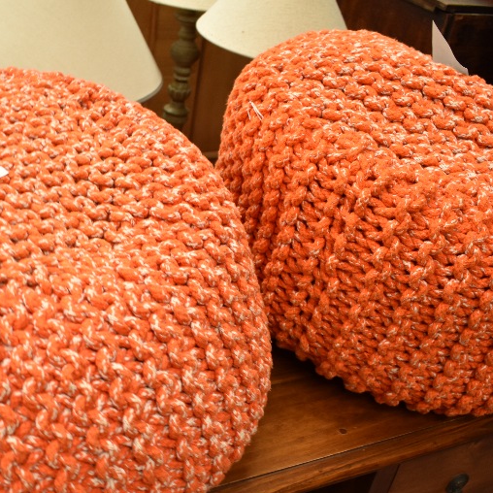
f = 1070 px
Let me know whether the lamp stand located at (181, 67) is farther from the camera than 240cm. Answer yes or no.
No.
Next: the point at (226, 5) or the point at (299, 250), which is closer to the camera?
The point at (299, 250).
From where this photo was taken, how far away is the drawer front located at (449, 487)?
114.3cm.
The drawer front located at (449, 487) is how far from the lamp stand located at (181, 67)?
66.9cm.
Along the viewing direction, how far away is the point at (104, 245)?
87.0cm.
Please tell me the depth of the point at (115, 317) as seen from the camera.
83.1cm.
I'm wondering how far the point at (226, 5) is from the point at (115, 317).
54.2cm.
